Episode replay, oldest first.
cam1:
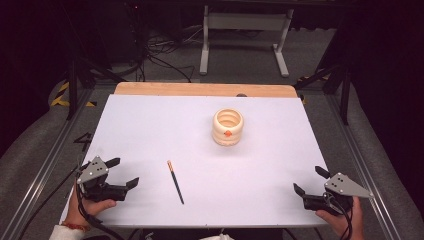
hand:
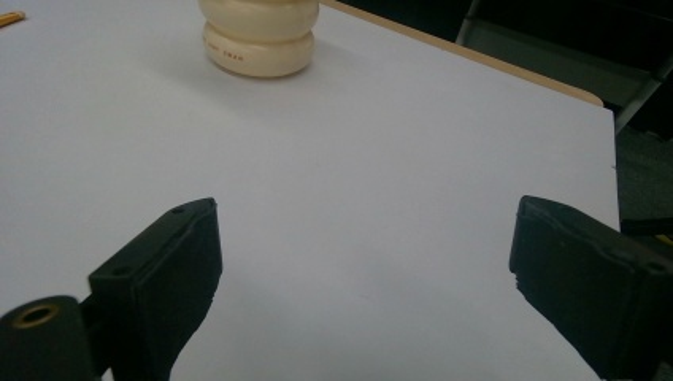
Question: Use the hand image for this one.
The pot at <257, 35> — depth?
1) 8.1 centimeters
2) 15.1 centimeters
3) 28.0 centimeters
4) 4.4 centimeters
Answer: 3) 28.0 centimeters

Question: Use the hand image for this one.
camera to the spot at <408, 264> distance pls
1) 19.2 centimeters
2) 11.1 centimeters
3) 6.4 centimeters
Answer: 1) 19.2 centimeters

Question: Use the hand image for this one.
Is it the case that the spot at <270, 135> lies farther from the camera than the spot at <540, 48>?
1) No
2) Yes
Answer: 1) No

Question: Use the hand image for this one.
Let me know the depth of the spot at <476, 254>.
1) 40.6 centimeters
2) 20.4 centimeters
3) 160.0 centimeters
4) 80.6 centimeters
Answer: 2) 20.4 centimeters

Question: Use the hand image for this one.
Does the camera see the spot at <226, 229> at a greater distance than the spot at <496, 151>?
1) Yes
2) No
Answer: 2) No

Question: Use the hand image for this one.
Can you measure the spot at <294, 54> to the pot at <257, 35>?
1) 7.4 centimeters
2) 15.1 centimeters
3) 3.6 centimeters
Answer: 3) 3.6 centimeters

